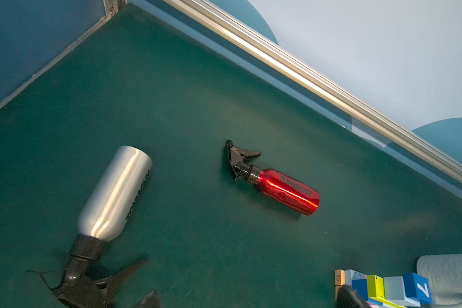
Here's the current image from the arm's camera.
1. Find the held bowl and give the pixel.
not found
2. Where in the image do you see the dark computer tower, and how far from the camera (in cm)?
not in this picture
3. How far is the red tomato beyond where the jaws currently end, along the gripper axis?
not in view
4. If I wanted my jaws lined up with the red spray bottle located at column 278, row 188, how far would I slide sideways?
right 5.5 centimeters
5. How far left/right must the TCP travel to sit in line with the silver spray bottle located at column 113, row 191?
left 15.5 centimeters
